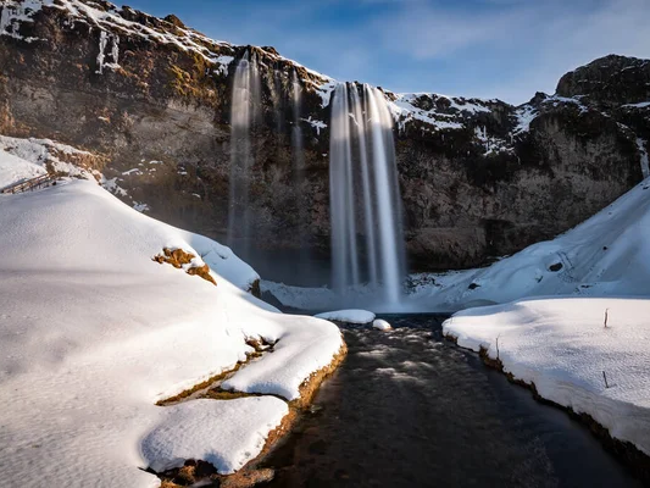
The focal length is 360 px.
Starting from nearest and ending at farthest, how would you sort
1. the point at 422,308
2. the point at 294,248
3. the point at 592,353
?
the point at 592,353, the point at 422,308, the point at 294,248

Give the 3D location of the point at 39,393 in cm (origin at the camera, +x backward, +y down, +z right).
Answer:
(-482, 198, -378)

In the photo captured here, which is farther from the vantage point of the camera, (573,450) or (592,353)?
(592,353)

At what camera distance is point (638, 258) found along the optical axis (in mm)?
23659

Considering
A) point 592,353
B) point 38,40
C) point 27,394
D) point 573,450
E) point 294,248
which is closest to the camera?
point 27,394

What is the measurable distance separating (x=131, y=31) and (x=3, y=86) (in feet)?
28.9

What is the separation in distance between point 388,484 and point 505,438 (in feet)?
8.64

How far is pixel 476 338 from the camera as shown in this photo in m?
13.0

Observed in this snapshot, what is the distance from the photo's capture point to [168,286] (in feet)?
34.7

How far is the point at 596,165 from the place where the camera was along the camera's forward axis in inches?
1401

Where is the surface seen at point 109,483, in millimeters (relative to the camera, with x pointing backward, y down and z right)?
(-3594, 2382, -2142)

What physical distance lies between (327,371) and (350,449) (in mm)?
4104

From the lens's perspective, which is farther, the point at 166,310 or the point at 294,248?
the point at 294,248

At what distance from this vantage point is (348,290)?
127 ft

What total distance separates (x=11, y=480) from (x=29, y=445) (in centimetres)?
62

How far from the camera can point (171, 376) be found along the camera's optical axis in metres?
6.62

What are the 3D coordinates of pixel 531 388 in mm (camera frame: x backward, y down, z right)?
(-8157, 3364, 4805)

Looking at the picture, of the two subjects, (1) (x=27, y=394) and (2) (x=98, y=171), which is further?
(2) (x=98, y=171)

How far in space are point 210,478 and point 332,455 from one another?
197cm

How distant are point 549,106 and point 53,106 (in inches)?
1737

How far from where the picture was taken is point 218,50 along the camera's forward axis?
2933 cm

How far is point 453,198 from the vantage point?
3684cm

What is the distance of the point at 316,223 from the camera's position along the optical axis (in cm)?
3607
